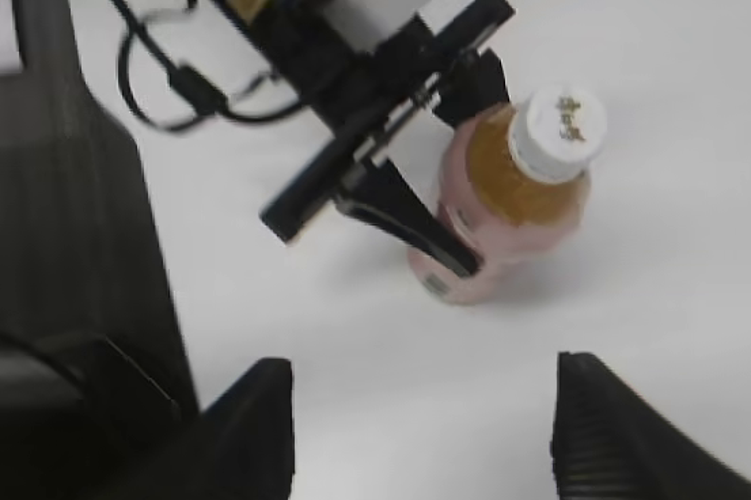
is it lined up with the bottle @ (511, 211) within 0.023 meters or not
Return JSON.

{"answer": false}

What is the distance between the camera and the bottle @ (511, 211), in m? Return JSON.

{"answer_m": 0.26}

